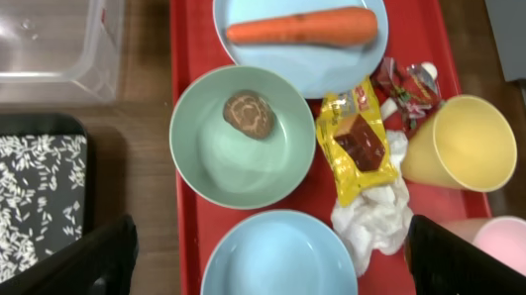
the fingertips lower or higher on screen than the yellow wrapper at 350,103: lower
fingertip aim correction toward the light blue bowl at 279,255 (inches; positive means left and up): -0.2, -6.5
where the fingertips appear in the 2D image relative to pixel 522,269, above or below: above
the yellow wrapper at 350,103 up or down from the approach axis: down
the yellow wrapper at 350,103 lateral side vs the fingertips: right
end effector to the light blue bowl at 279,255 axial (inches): 5.2
